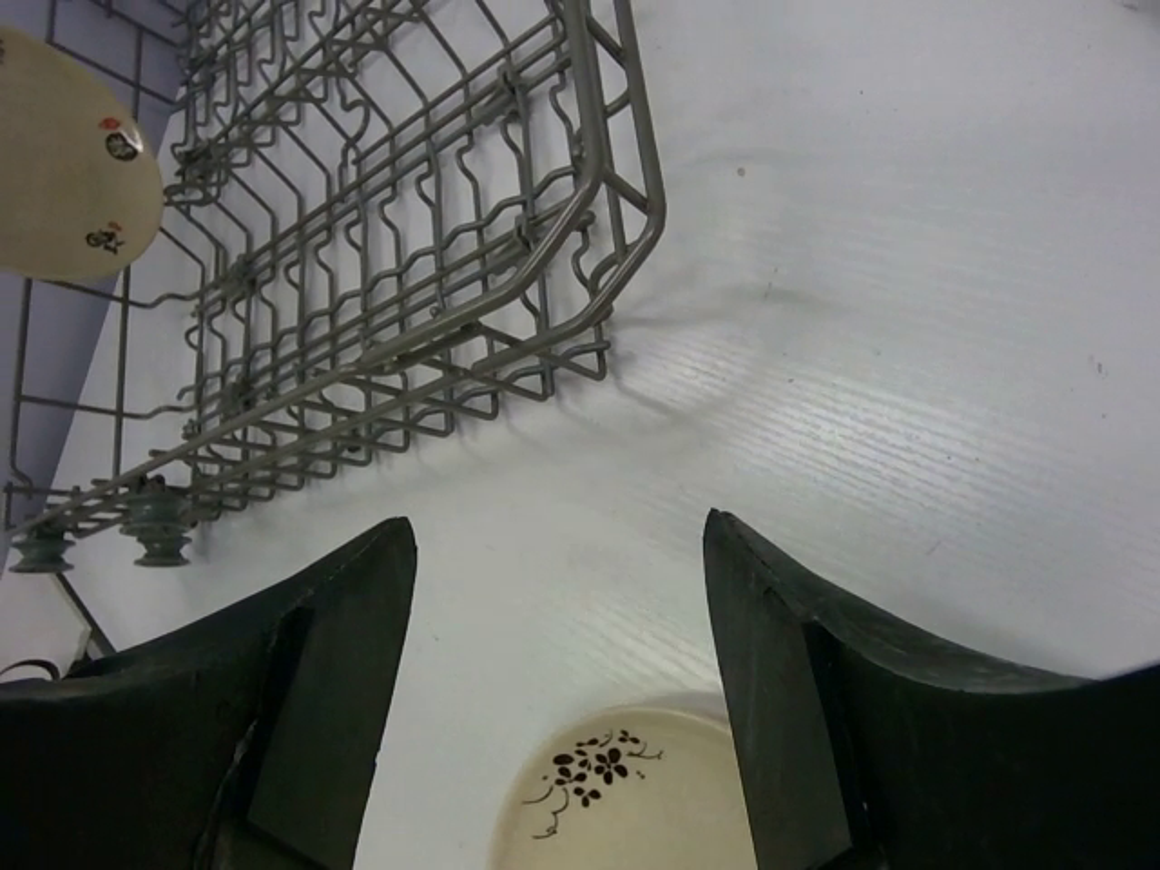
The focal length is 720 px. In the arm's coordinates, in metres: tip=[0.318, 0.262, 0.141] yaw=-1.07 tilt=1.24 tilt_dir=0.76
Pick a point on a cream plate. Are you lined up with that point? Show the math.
Cream plate: pixel (78, 167)
Where the gripper would land if lowered straight down: (770, 574)
Offset right in the image ≈ -0.369 m
Offset up in the image ≈ 0.257 m
Image right, in the arm's axes = (cos(yaw), sin(yaw)) = (cos(-1.07), sin(-1.07)) = (0.480, -0.877)
Image up, in the arm's axes = (-sin(yaw), cos(yaw)) = (0.877, 0.480)
Move = offset right × image right + offset up × image up = -0.369 × (0.480, -0.877) + 0.257 × (0.877, 0.480) = (0.048, 0.447) m
Goal = tip + move = (0.318, 0.262) + (0.048, 0.447) = (0.366, 0.709) m
Distance to move = √(0.048² + 0.447²) = 0.450 m
Lined up (within 0.02 m)? 0.450 ≥ 0.02, so no
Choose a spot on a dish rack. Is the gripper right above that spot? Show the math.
Dish rack: pixel (417, 191)
Where the gripper would land if lowered straight down: (770, 574)
Offset right in the image ≈ -0.158 m
Offset up in the image ≈ 0.198 m
Image right, in the arm's axes = (cos(yaw), sin(yaw)) = (cos(-1.07), sin(-1.07)) = (0.480, -0.877)
Image up, in the arm's axes = (-sin(yaw), cos(yaw)) = (0.877, 0.480)
Move = offset right × image right + offset up × image up = -0.158 × (0.480, -0.877) + 0.198 × (0.877, 0.480) = (0.098, 0.234) m
Goal = tip + move = (0.318, 0.262) + (0.098, 0.234) = (0.416, 0.496) m
Distance to move = √(0.098² + 0.234²) = 0.254 m
Lined up (within 0.02 m)? 0.254 ≥ 0.02, so no
